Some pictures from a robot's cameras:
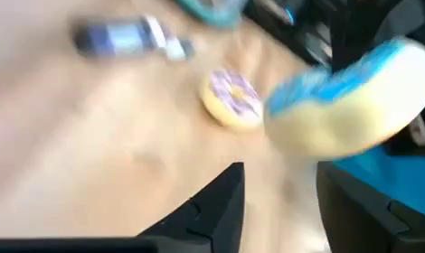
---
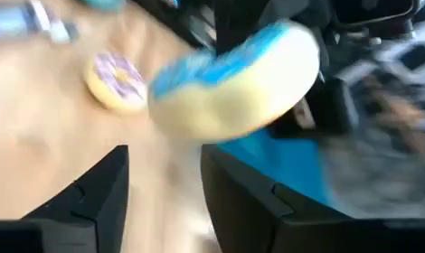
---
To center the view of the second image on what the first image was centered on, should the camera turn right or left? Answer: Left.
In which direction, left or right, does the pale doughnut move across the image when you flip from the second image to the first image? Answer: Right.
